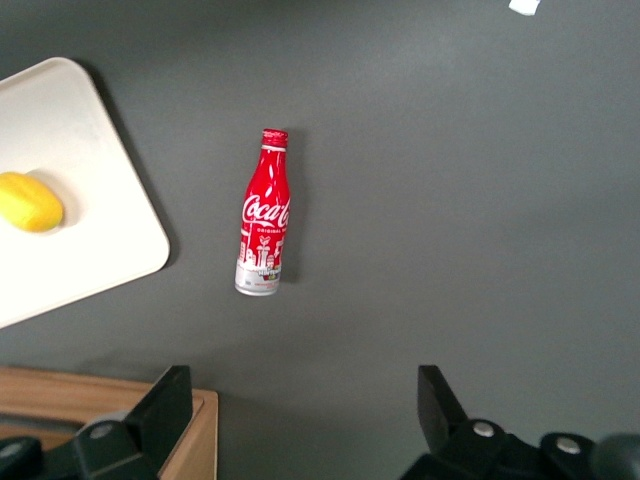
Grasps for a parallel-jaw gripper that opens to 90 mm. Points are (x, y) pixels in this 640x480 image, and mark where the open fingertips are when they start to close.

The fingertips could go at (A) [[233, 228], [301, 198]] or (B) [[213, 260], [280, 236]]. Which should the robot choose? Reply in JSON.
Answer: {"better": "A", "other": "finger_hits_object"}

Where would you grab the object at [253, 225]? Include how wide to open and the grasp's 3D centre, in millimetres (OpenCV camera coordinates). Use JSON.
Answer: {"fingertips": [[238, 207], [297, 217]], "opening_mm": 70, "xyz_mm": [-66, -32, 447]}

